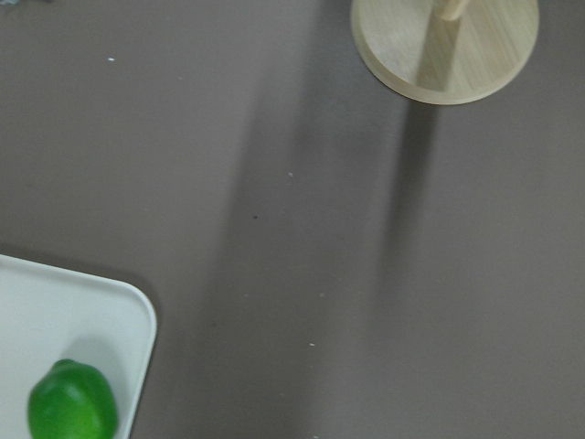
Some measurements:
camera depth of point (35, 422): 268 mm
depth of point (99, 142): 342 mm
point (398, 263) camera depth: 320 mm
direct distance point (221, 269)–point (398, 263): 135 mm
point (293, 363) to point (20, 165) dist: 268 mm
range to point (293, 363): 312 mm
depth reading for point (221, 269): 324 mm
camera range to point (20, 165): 341 mm
